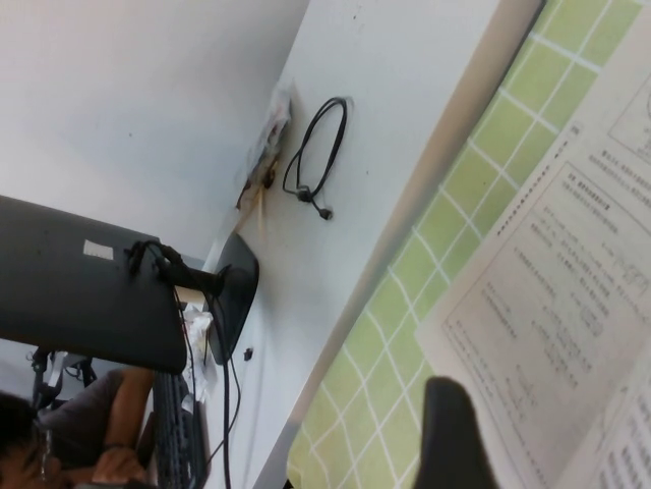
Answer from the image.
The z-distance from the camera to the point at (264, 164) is 1143 mm.
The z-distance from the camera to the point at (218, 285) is 1156 mm.
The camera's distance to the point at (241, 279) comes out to 1083 mm.
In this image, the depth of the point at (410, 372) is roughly 465 mm.
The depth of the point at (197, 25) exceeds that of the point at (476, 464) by 1240 mm.
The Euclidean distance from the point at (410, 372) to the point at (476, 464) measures 386 mm.
